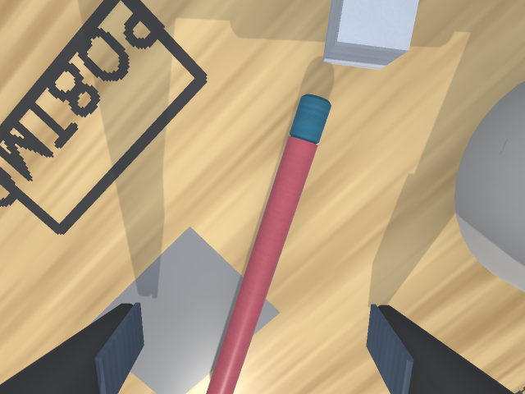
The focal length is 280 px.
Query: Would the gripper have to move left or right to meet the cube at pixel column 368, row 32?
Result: Going by the photo, right.
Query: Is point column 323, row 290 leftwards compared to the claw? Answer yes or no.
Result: no
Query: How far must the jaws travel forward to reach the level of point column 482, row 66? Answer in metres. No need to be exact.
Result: Looks like 0.01 m.
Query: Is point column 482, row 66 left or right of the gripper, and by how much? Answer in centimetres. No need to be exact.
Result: That's 8 cm right.
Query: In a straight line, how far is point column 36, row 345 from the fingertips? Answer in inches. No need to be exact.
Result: I estimate 4 in.
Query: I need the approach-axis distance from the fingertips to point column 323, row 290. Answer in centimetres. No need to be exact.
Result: About 1 cm along the axis.
